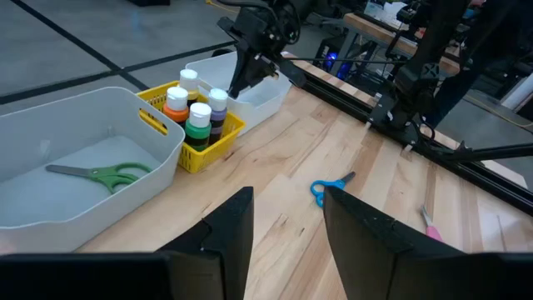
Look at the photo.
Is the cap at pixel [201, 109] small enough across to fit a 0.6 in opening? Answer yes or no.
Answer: No
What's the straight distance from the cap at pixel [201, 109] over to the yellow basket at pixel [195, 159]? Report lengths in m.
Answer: It comes to 0.07 m.
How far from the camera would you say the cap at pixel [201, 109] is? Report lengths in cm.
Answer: It's 35 cm away.
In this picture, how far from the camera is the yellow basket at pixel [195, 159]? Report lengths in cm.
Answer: Depth: 36 cm.
